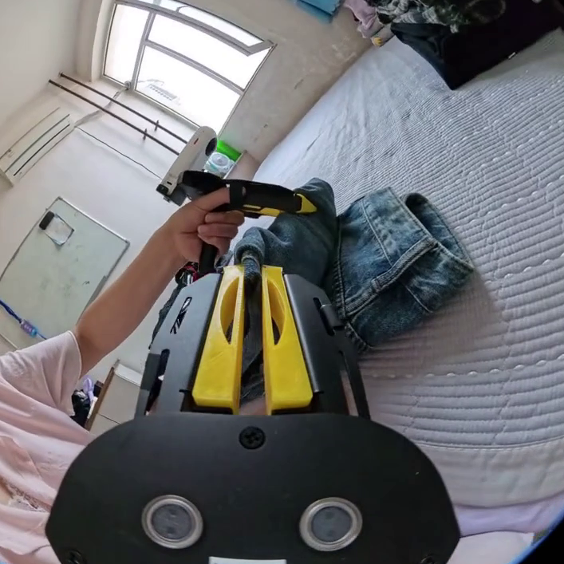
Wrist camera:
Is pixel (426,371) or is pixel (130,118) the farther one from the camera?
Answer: Pixel (130,118).
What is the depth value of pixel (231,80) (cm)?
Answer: 171 cm.
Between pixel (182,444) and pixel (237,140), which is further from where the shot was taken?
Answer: Pixel (237,140).
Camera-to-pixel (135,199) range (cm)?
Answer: 182 cm.
